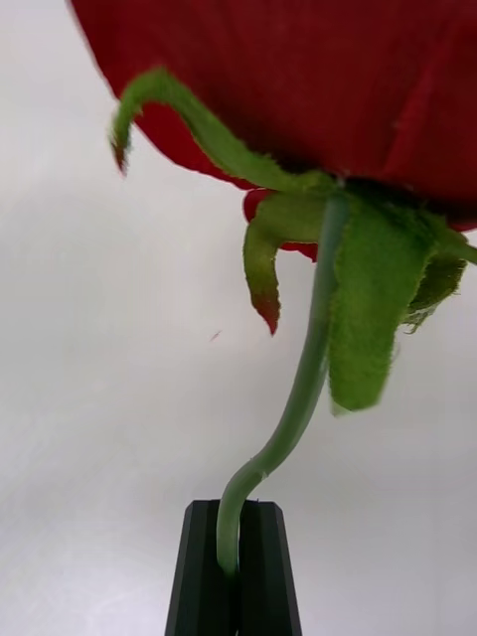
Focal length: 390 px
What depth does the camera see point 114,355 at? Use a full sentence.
The estimated depth of point 114,355 from the camera is 18.8 centimetres.
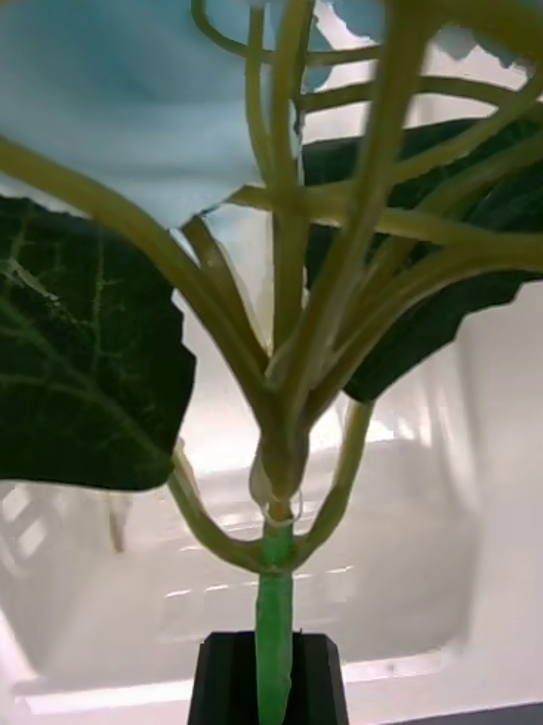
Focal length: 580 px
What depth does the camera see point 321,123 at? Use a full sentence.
The estimated depth of point 321,123 from the camera is 30.8 centimetres.
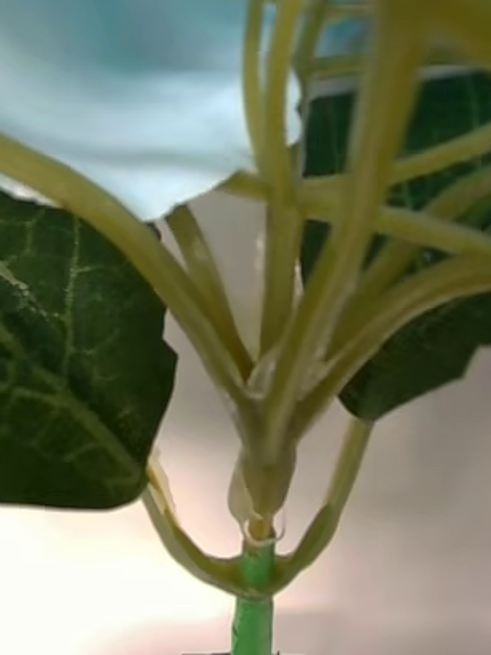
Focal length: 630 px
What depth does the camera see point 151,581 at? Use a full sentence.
The estimated depth of point 151,581 from the camera is 11.7 centimetres.
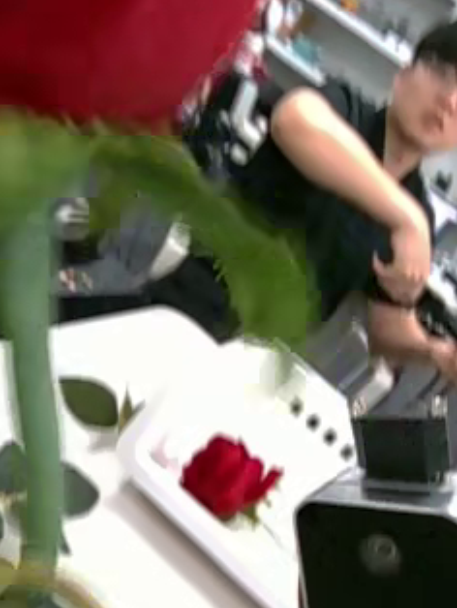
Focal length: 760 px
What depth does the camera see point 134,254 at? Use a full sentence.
The estimated depth of point 134,254 from the camera is 291.0 centimetres.
